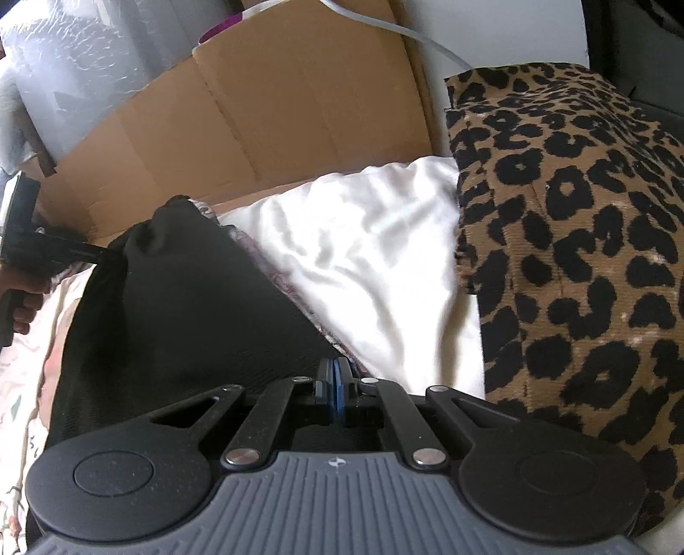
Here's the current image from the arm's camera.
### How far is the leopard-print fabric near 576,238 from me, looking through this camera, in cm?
9.3 cm

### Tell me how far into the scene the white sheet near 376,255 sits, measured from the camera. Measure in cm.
22.5 cm

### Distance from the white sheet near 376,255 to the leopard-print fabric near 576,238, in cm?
14.5 cm

